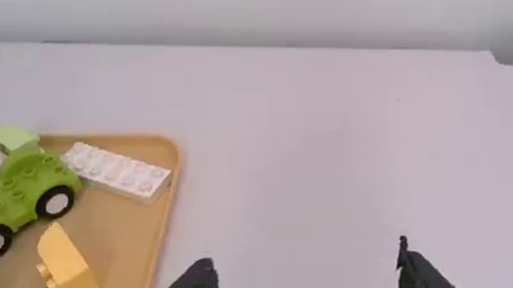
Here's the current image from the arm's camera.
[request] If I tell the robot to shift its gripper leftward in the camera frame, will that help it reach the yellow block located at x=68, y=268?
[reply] Yes
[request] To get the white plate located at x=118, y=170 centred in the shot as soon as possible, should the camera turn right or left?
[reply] Left
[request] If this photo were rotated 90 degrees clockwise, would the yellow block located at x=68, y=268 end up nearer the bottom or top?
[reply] Top
